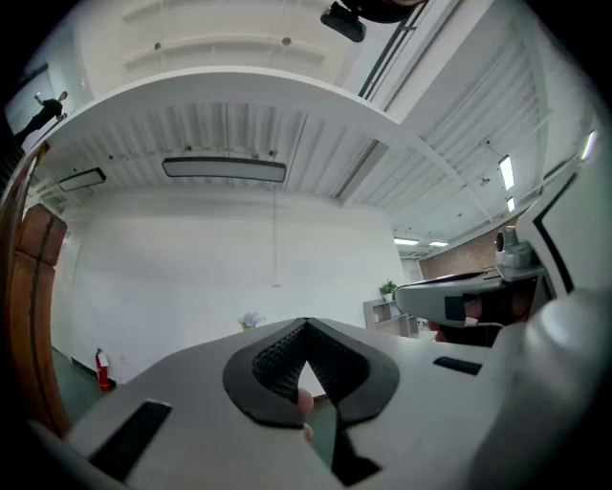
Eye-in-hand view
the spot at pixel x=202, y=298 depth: 1167 mm
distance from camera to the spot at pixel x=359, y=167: 1658 mm
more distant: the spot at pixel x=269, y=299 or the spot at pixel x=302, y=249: the spot at pixel x=302, y=249
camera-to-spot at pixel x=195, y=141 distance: 1073 mm
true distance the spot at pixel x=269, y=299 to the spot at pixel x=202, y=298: 660 mm
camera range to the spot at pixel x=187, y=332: 997 mm
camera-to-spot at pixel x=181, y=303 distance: 1074 mm
